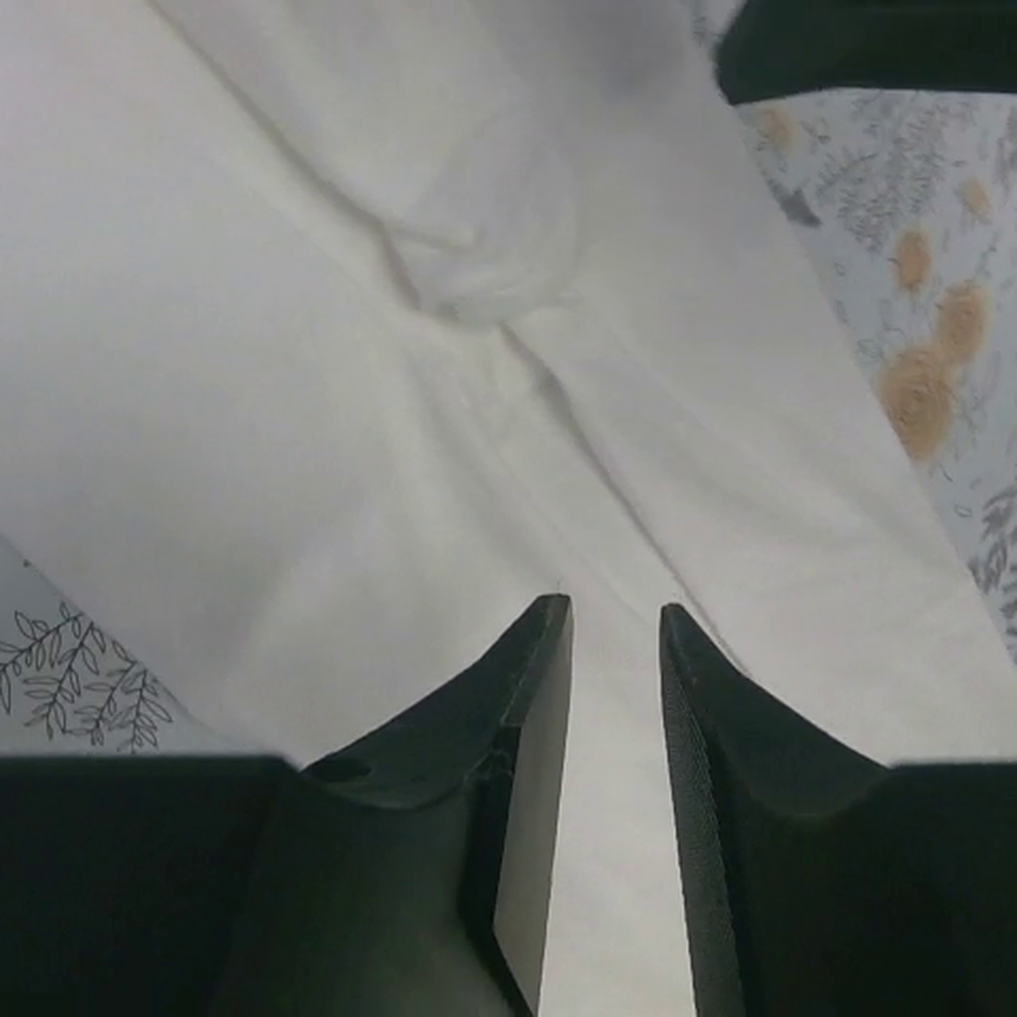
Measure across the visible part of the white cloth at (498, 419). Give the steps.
Actual size ≈ 23.8 cm
Edges: (102, 623), (804, 262)
Size in the image = sqrt((804 - 102)^2 + (623 - 262)^2) = 789 px
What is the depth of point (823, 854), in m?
0.040
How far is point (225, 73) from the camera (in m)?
0.191
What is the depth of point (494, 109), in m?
0.222
